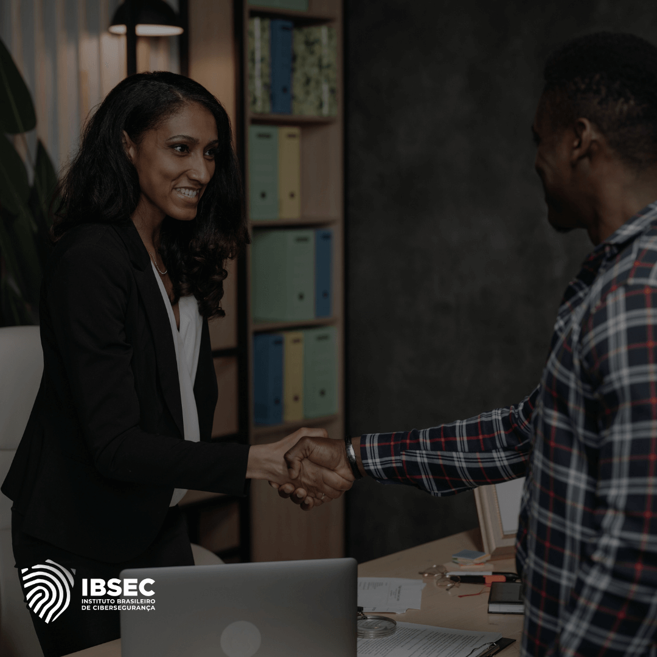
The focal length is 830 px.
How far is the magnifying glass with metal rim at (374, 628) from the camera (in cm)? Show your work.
Endpoints: (357, 627), (396, 627)
Actual span: about 6.9 cm
Span in pixels = 396 - 357 = 39 px
Depth = focal length * actual span / span in pixels = 830 * 6.9 / 39 = 146.8 cm
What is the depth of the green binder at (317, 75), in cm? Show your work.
Endpoints: (314, 25), (314, 115)
Actual span: about 37.1 cm
Span in pixels = 115 - 25 = 90 px
Depth = focal length * actual span / span in pixels = 830 * 37.1 / 90 = 342.1 cm
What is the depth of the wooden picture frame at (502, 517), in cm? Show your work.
Endpoints: (499, 483), (499, 558)
Actual span: about 17.8 cm
Span in pixels = 558 - 483 = 75 px
Depth = focal length * actual span / span in pixels = 830 * 17.8 / 75 = 197.0 cm
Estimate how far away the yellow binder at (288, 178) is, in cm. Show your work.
Endpoints: (289, 126), (289, 218)
Actual span: about 38.1 cm
Span in pixels = 218 - 126 = 92 px
Depth = focal length * actual span / span in pixels = 830 * 38.1 / 92 = 343.7 cm
